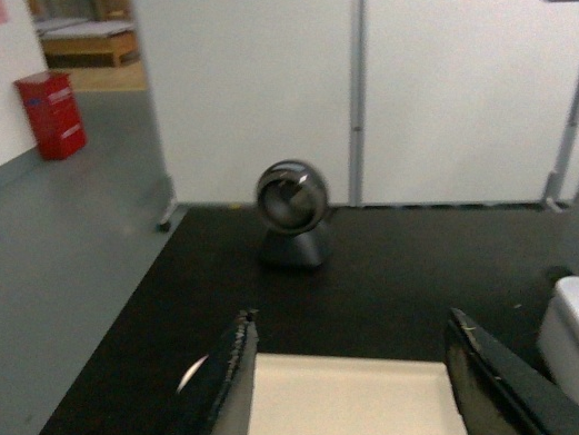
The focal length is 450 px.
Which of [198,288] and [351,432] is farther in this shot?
[198,288]

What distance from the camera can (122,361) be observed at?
17.93 inches

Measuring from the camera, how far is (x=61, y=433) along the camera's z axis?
388mm

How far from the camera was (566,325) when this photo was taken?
0.352m

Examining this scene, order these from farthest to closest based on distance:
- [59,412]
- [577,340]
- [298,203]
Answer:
1. [298,203]
2. [59,412]
3. [577,340]

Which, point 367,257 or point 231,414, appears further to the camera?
point 367,257

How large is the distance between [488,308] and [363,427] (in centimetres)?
21.3

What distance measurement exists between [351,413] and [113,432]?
20.5cm

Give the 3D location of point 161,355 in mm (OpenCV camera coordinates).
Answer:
(-131, 142, 460)

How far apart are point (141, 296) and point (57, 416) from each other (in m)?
0.166

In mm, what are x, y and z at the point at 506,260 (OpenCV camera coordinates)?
(280, 56, 562)

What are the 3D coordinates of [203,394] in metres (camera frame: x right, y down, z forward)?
(-0.014, 0.029, 0.072)

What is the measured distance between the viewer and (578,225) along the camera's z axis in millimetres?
486

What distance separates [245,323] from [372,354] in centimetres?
37.5

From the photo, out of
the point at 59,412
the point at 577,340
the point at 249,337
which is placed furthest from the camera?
the point at 59,412

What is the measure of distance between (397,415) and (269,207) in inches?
11.30

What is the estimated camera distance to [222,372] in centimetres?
8.0

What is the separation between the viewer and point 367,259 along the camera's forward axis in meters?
0.580

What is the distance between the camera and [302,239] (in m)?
0.573

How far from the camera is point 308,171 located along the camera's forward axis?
0.554 meters

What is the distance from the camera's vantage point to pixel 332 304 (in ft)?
1.672

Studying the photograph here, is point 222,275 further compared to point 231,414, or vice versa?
point 222,275

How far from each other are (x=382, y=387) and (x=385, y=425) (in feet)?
0.127
